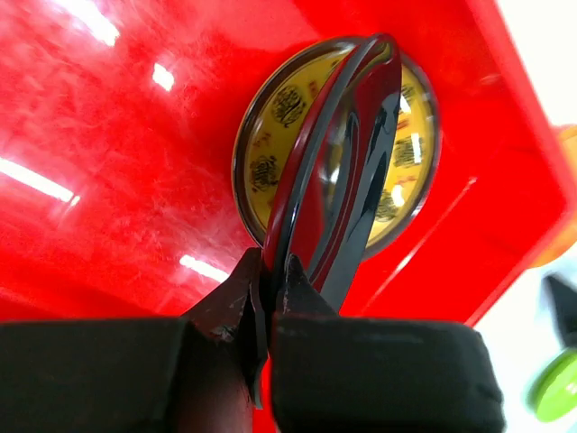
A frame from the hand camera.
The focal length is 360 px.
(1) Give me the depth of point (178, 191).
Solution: 20.8cm.
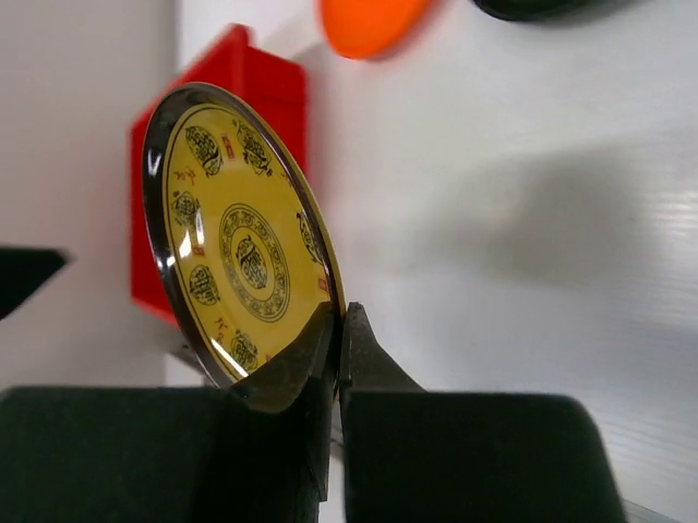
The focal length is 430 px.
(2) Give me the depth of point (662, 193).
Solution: 18.6cm.
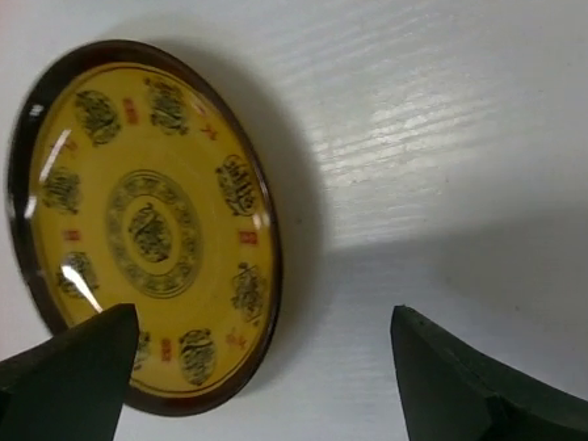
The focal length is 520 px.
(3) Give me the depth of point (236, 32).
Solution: 18.1cm.
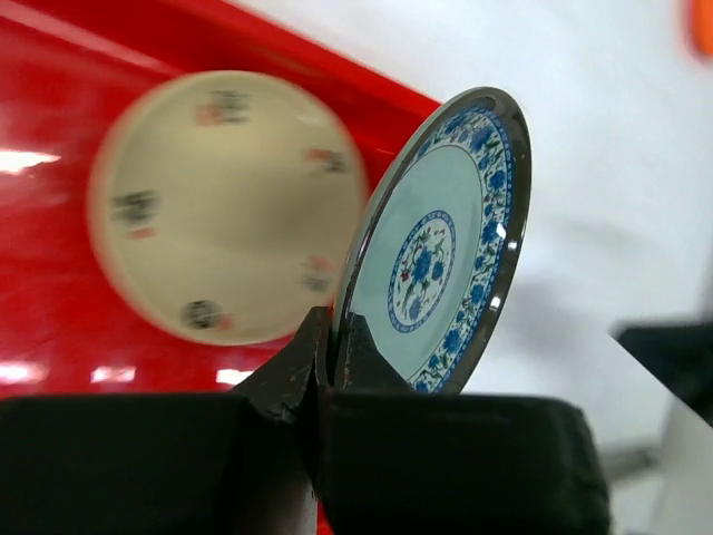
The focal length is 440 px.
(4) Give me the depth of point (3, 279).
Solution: 22.8cm.
